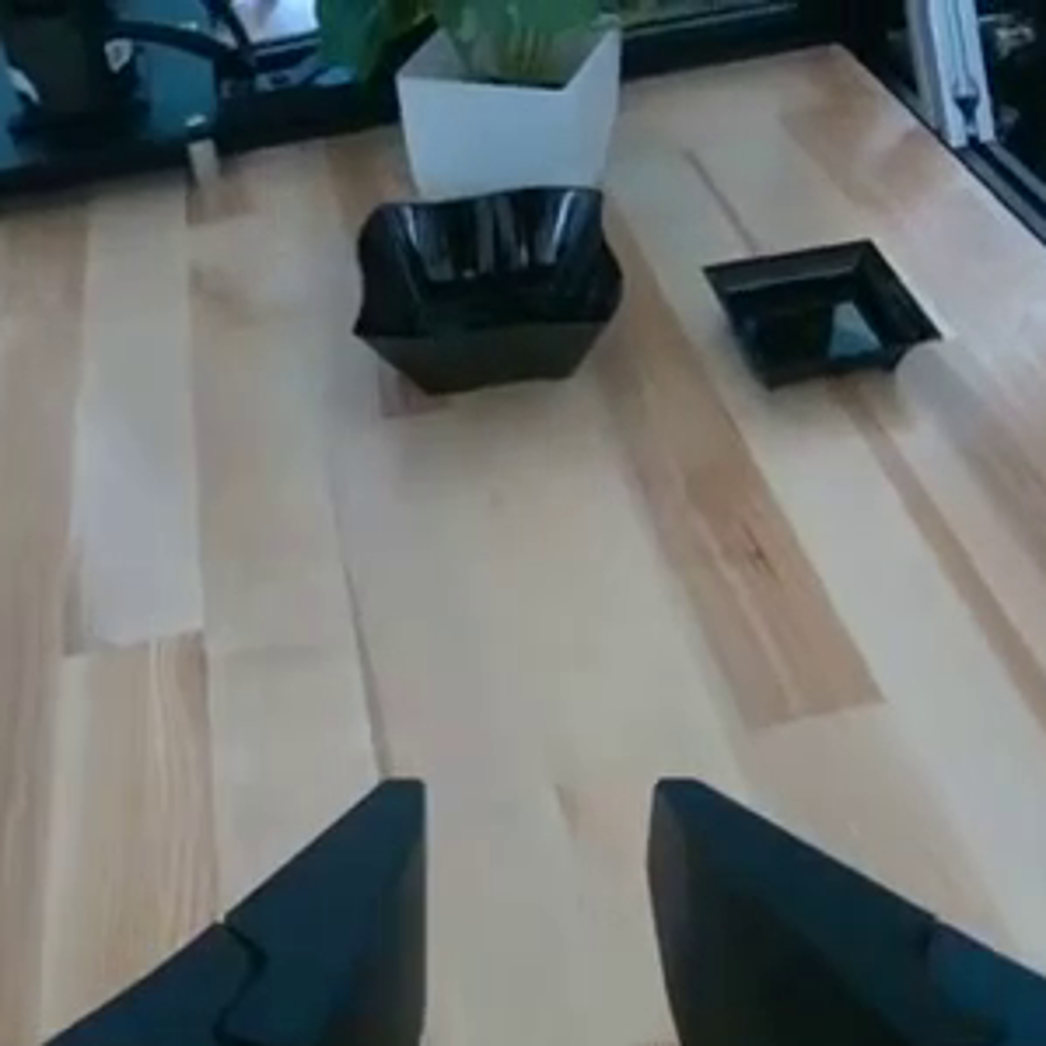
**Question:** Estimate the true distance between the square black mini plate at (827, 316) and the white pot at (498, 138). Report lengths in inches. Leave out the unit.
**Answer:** 5

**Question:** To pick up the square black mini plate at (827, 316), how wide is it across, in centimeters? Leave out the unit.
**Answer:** 6

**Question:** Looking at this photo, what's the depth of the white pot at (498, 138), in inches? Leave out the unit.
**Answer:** 16

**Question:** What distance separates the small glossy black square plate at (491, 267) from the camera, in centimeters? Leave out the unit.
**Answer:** 42

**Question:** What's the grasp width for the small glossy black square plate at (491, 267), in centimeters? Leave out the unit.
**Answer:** 9

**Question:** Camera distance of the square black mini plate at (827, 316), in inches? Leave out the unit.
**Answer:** 16

